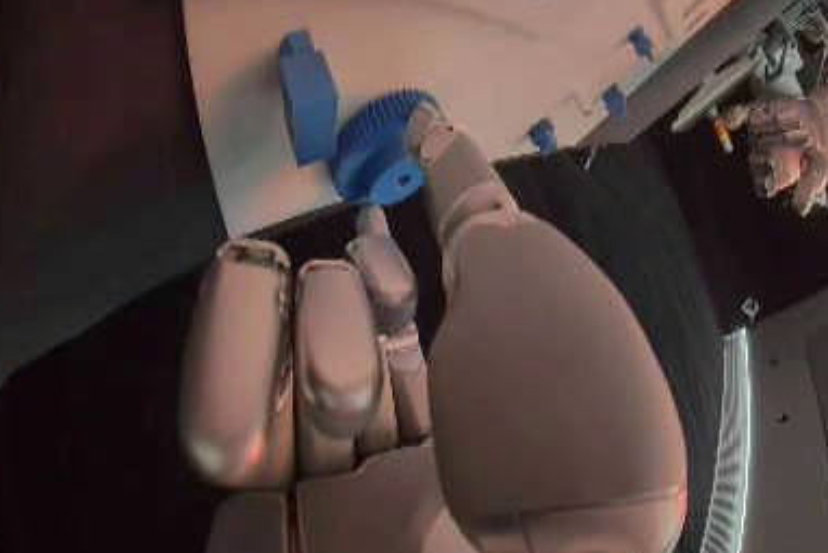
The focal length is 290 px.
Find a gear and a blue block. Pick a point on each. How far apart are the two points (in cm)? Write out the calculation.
Gear: at (378, 148), depth ≈ 11.4 cm
Blue block: at (304, 98), depth ≈ 6.1 cm
Difference across the image ≈ 1.0 cm
Depth difference = 11.4 − 6.1 = 5.3 cm
Total distance = √(difference across the image² + depth difference²) = √(1.0² + 5.3²) = 5.4 cm
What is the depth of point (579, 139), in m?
0.343
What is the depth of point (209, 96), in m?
0.064
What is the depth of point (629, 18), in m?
0.138
